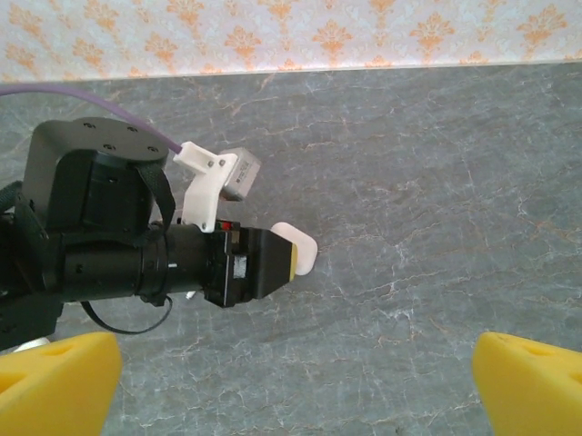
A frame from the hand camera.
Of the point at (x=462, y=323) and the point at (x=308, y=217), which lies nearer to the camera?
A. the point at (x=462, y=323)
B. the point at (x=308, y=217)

A

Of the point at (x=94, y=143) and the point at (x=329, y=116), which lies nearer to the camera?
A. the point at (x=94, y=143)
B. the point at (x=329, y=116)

A

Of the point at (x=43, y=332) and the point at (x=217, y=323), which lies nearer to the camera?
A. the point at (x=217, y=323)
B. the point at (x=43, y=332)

B

